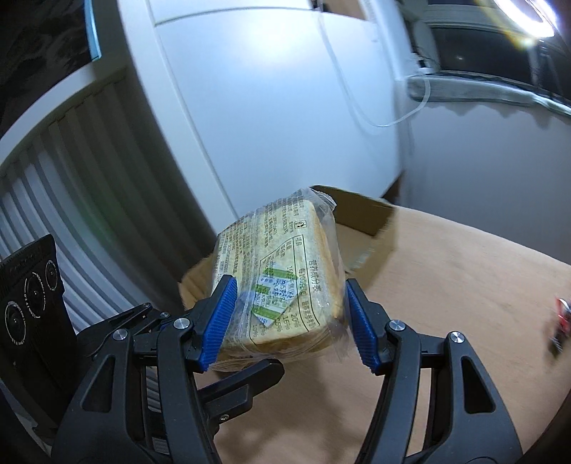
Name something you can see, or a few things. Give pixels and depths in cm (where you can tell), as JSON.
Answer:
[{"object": "red wrapped snack", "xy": [560, 325]}, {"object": "box", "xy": [360, 210], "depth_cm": 30.4}, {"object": "bread packet", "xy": [282, 275], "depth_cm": 11.0}]

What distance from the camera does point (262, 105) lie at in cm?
28.8

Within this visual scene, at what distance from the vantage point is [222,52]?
220mm

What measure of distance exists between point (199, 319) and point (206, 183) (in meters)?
0.213

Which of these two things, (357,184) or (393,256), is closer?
(393,256)

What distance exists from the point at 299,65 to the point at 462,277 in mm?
406

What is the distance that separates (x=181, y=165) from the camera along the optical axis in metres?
0.231

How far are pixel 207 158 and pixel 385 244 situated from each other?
9.35 inches

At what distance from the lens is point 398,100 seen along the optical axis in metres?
0.539

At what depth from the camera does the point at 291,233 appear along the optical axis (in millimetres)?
126

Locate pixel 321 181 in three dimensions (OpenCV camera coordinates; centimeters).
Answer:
(6.9, -8.7, 41.7)

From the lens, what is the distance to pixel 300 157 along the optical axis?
365mm

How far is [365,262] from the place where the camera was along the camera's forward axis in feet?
0.677

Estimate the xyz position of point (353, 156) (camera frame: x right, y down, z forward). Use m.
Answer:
(0.153, -0.158, 0.467)

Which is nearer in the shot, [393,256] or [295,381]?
[295,381]

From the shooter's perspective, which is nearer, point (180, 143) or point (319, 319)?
point (319, 319)

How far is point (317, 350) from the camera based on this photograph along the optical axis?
99 millimetres

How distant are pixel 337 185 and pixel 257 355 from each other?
1.328ft
